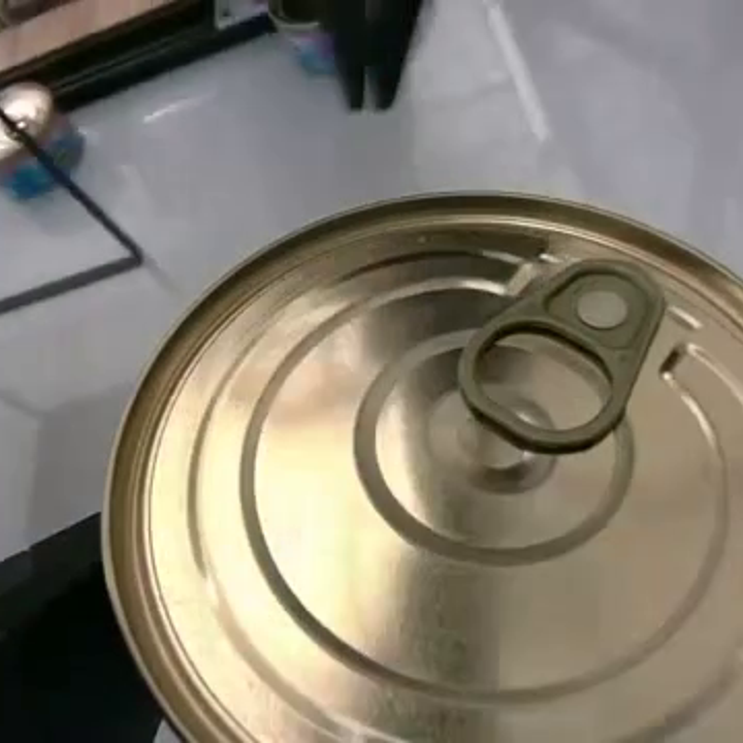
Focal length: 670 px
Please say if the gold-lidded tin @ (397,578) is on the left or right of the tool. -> left
